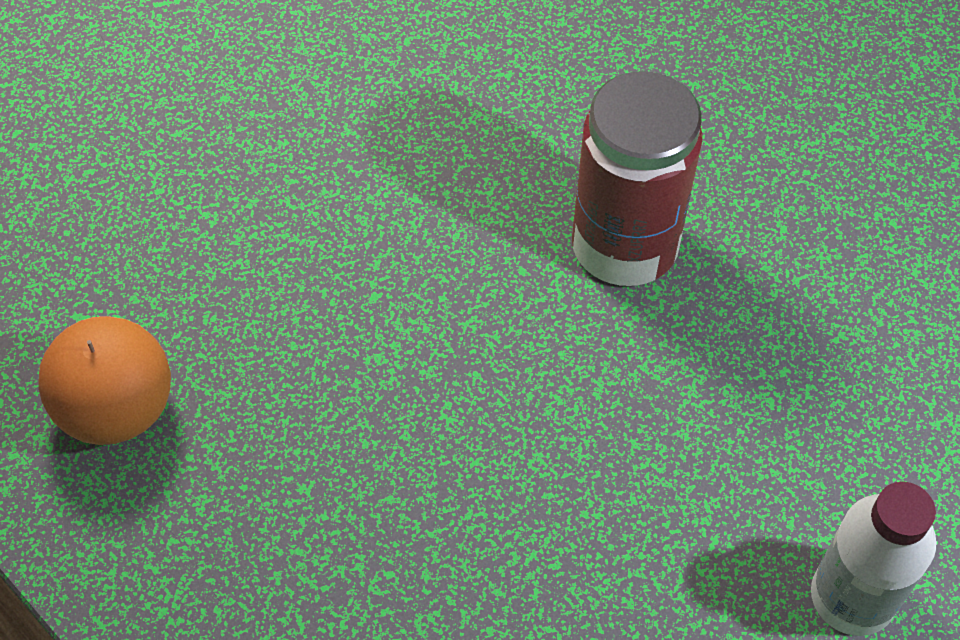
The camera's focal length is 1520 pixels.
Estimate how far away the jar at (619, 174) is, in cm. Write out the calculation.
Real size ≈ 6.8 cm
Edges: (579, 167), (691, 189)
Size in pixels = √((691 - 579)² + (189 - 167)²) = 114 px
Distance = focal length · real size / size in pixels = 1520 · 6.8 / 114 = 90.7 cm
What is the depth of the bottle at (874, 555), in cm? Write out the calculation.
Real size ≈ 4.9 cm
Edges: (837, 530), (916, 583)
Size in pixels = √((916 - 837)² + (583 - 530)²) = 95 px
Distance = focal length · real size / size in pixels = 1520 · 4.9 / 95 = 78.4 cm
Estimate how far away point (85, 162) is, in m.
1.041
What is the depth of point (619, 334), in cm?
97.4
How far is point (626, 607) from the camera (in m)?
0.880
